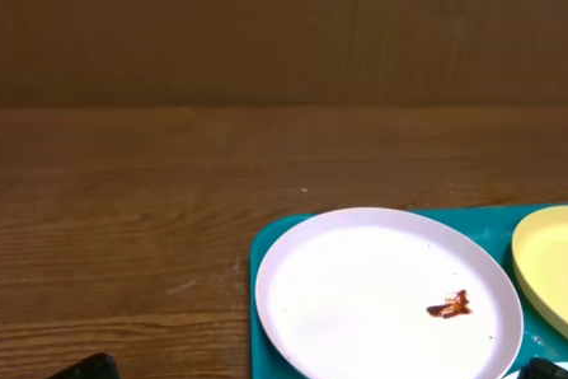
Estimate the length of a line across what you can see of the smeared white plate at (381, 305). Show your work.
True span: about 18.5 cm
Opposite edges: (257, 299), (523, 319)
Apparent span = sqrt((523 - 257)^2 + (319 - 299)^2) = 267 px
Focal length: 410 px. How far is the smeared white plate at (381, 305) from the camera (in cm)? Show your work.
Depth = focal length * true span / apparent span = 410 * 18.5 / 267 = 28.4 cm
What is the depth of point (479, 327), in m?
0.293
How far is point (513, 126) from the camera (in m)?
0.578
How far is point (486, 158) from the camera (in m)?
0.503
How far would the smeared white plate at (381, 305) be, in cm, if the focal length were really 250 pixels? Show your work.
Depth = focal length * true span / apparent span = 250 * 18.5 / 267 = 17.3 cm
